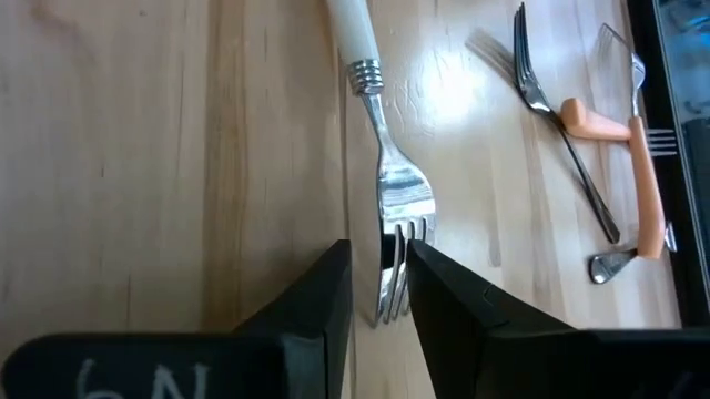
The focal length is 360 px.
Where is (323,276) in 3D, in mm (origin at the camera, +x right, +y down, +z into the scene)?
(-7, 17, 80)

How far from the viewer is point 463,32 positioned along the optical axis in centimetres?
17.4

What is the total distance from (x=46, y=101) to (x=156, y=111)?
21 mm

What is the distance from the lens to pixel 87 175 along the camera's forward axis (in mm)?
76

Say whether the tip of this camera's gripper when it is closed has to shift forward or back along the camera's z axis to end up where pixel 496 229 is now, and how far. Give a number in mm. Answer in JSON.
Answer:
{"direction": "forward", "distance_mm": 57}

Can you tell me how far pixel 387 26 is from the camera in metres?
0.141

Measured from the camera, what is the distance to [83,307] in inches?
2.86

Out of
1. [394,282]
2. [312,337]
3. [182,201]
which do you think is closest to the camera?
[312,337]

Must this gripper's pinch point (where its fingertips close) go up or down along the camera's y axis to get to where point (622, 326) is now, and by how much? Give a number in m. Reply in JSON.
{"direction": "down", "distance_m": 0.066}

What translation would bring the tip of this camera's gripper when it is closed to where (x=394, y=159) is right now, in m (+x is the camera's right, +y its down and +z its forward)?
(0.003, -0.031, 0.007)

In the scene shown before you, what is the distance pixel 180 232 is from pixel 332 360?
0.158 feet

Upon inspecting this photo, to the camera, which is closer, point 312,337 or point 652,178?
point 312,337

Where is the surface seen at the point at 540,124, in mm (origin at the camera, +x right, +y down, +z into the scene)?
(109, -43, 209)

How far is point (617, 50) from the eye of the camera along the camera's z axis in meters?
0.302

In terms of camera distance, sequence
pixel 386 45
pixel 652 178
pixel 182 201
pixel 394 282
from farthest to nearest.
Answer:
1. pixel 652 178
2. pixel 386 45
3. pixel 394 282
4. pixel 182 201

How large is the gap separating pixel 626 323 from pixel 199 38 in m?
0.296

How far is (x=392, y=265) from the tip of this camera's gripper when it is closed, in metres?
0.002

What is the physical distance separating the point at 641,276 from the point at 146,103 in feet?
1.110

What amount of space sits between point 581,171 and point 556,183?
0.031 metres

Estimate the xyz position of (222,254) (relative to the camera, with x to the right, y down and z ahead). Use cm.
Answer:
(-3.3, 1.4, 9.1)

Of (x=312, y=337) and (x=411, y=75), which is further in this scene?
(x=411, y=75)

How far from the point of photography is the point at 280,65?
0.359 feet

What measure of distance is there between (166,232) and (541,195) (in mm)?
184

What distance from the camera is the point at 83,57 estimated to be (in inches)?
3.12

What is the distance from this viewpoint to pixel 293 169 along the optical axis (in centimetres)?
10.7

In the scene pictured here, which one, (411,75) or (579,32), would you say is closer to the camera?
(411,75)

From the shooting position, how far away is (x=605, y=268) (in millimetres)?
229
